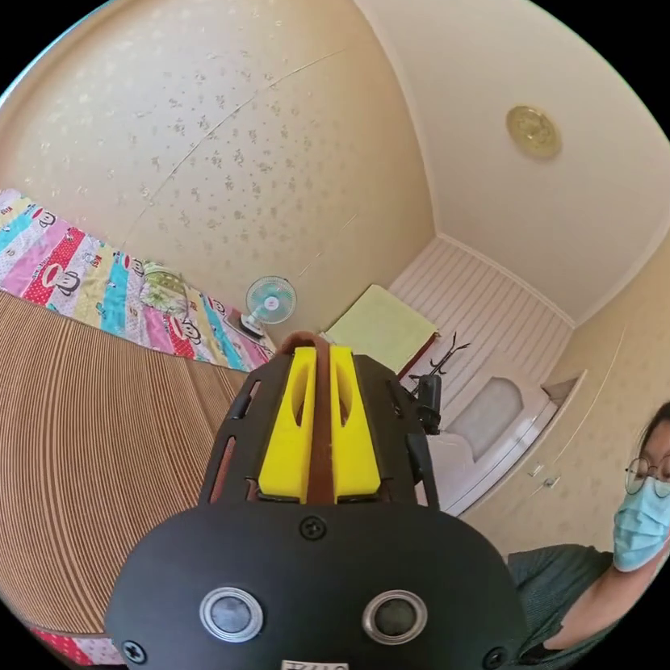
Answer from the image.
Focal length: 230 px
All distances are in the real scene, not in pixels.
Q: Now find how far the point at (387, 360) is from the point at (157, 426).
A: 2.40 m.
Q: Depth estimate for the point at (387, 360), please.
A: 2.63 m.
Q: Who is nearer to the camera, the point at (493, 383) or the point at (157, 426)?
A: The point at (157, 426).
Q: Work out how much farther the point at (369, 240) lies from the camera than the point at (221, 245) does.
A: 1.01 m.
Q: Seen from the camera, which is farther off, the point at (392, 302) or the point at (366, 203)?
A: The point at (392, 302).
